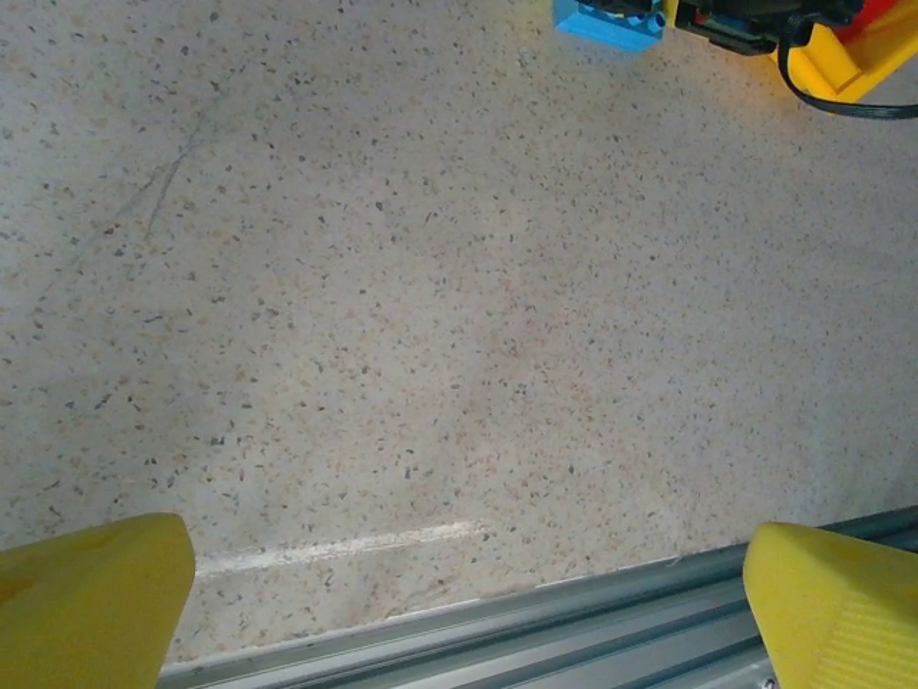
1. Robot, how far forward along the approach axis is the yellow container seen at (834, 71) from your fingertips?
roughly 34.6 centimeters
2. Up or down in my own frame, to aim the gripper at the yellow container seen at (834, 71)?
up
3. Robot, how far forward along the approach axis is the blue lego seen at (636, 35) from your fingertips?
roughly 28.5 centimeters
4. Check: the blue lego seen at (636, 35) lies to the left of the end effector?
no
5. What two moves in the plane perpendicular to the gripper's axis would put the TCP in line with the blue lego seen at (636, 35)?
right by 9.2 centimeters, up by 8.6 centimeters
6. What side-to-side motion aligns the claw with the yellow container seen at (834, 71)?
right by 24.1 centimeters
